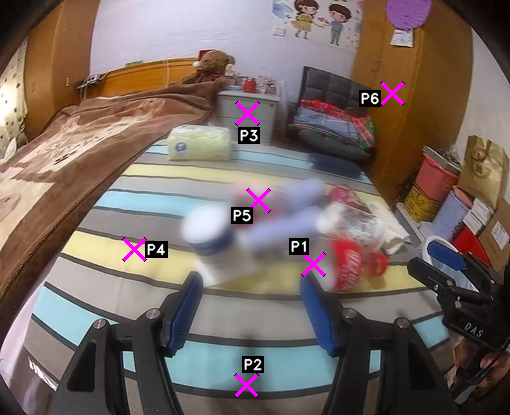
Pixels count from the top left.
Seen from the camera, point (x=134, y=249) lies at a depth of twenty centimetres.
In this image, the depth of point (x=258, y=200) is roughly twenty-three centimetres.
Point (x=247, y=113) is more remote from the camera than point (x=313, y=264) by eighty centimetres.
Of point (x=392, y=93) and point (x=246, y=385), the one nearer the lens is point (x=246, y=385).
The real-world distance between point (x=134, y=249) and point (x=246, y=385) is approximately nineteen centimetres.
